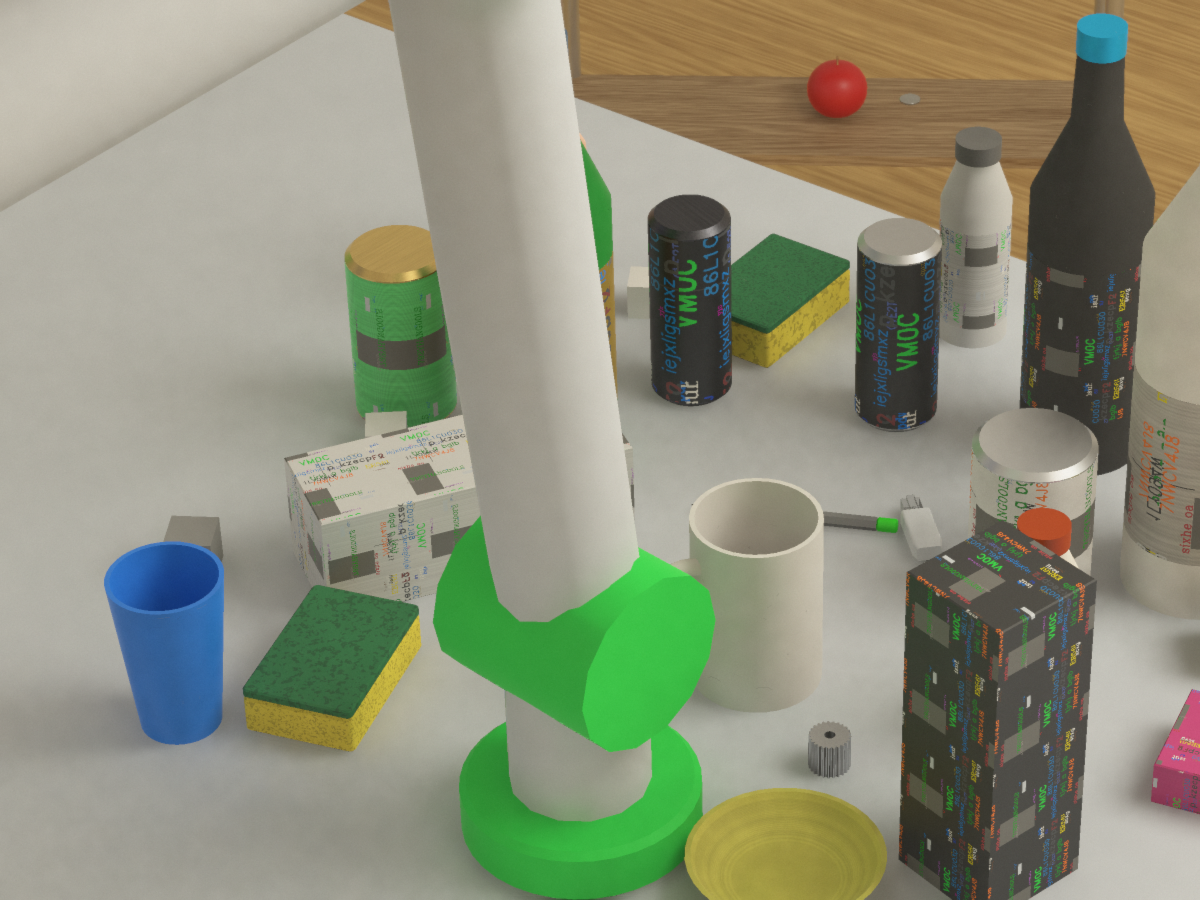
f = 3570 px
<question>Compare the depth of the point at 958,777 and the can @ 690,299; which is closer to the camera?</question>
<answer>The point at 958,777.</answer>
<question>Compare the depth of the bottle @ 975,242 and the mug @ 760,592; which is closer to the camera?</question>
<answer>The mug.</answer>
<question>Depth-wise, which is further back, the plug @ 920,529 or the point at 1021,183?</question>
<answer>The point at 1021,183.</answer>
